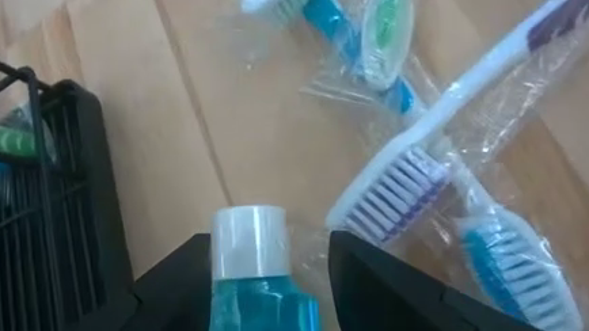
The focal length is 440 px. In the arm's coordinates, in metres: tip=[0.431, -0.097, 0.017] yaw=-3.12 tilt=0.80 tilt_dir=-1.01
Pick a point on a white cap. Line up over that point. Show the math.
White cap: pixel (251, 244)
Where the gripper would land: (275, 248)
Gap right in the picture ~ -0.004 m
Gap up in the picture ~ 0.000 m
Picture right, in the arm's axes = (cos(yaw), sin(yaw)) = (cos(-3.12), sin(-3.12)) = (-1.000, -0.022)
Picture up, in the arm's axes = (-sin(yaw), cos(yaw)) = (0.022, -1.000)
Move = gap right * picture right + gap up * picture up = -0.004 * (-1.000, -0.022) + 0.000 * (0.022, -1.000) = (0.004, 0.000) m
New position = tip + move = (0.431, -0.097) + (0.004, 0.000) = (0.435, -0.097) m
Distance to move = sqrt(0.004**2 + 0.000**2) = 0.004 m
Already lined up (within 0.02 m)? 0.004 < 0.02, so yes
